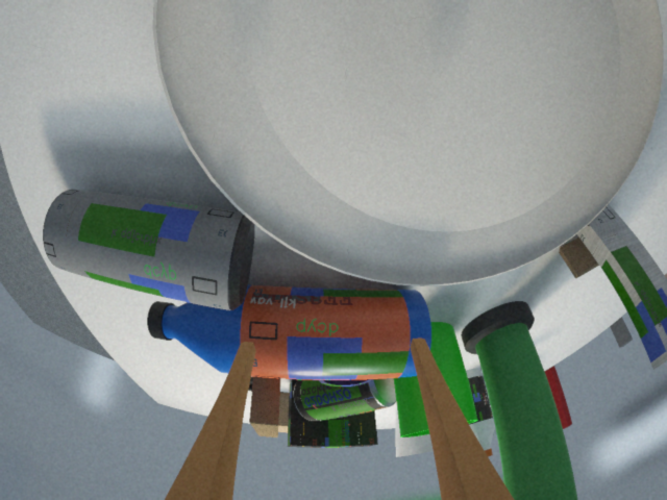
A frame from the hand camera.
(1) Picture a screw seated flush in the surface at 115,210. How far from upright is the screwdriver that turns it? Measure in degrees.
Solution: 82
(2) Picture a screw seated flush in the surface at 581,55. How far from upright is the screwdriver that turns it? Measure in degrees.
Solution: 0
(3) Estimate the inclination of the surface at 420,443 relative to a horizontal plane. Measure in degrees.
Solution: 87
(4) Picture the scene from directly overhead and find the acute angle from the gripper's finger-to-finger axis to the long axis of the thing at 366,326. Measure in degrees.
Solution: 5
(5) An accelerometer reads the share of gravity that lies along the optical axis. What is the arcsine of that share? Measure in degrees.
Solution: 45
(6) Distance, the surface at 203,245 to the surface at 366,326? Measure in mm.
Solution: 103
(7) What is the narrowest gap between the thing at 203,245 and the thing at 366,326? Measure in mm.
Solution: 8
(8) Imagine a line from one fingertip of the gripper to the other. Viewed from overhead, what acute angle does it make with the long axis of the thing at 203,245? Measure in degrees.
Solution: 15
